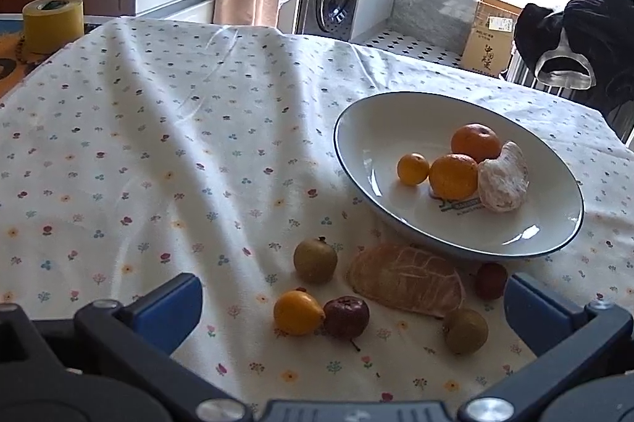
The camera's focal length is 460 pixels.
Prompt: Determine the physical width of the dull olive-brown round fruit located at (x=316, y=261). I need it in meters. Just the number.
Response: 0.027

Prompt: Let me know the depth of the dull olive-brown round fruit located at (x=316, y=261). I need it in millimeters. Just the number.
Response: 268

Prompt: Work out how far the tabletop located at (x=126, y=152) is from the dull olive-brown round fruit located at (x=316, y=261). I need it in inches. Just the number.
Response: 7.2

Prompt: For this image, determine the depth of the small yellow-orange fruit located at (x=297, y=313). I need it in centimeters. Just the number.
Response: 23.4

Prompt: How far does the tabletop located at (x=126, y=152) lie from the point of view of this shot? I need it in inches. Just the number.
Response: 13.1

